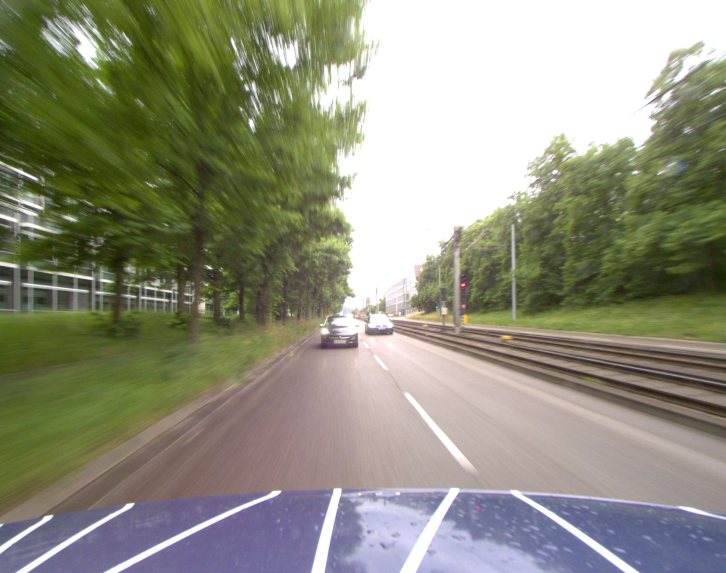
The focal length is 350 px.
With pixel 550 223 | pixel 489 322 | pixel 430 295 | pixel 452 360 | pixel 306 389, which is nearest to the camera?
pixel 306 389

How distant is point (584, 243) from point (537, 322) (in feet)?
25.6

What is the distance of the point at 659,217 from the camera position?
76.9ft

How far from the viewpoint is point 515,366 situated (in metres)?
10.3

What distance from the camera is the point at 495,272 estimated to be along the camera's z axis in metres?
50.4

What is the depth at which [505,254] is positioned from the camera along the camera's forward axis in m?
45.2

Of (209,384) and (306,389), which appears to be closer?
(209,384)

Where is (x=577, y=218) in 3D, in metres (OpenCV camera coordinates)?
(18.38, -5.72, 32.05)

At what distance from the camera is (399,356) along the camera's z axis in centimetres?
1277

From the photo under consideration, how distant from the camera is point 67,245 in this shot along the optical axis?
13637mm

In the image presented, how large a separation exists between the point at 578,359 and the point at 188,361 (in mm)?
11555

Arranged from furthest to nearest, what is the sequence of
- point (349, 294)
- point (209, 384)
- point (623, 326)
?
1. point (349, 294)
2. point (623, 326)
3. point (209, 384)

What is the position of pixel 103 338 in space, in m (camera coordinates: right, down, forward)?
(-11.01, 2.17, 13.73)

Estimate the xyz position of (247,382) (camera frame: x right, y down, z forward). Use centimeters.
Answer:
(-252, 209, 720)

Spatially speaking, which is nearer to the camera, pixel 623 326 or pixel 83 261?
pixel 83 261

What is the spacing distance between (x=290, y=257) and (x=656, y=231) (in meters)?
22.9

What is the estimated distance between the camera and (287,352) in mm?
13836

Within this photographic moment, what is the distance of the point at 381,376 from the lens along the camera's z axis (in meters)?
8.85

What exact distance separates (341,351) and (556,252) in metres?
30.4

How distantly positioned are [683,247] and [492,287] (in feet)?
91.0

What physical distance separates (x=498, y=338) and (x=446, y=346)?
21.9 ft

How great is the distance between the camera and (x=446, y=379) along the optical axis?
324 inches

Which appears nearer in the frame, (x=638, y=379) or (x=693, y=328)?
(x=638, y=379)
